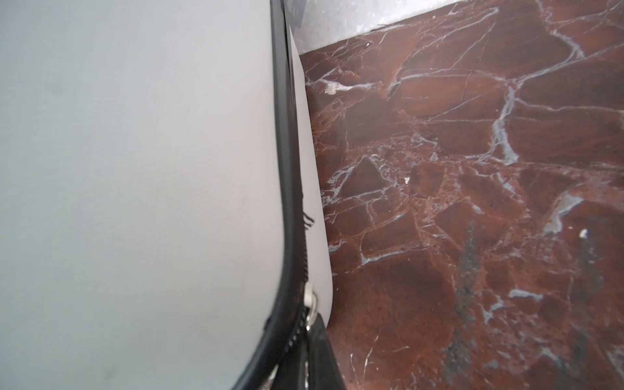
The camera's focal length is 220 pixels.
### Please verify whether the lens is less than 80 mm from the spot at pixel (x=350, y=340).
No.

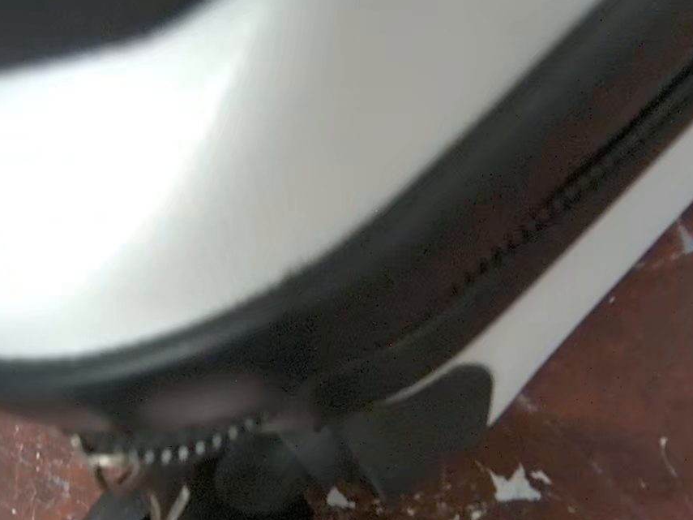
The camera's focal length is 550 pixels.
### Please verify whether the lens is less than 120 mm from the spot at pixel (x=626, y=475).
No.

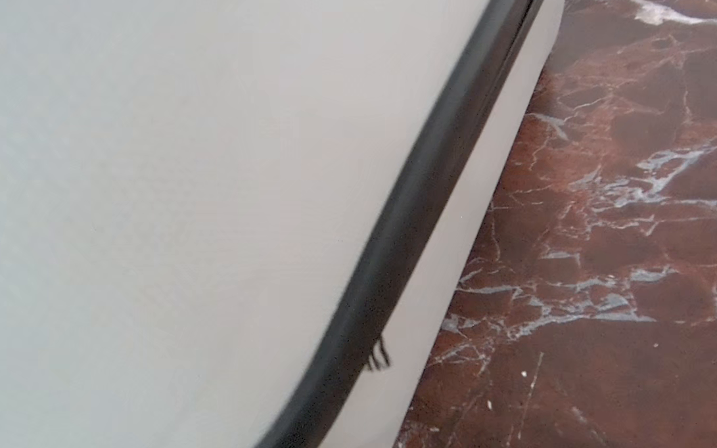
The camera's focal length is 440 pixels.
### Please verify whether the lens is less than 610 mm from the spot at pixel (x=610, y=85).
Yes.

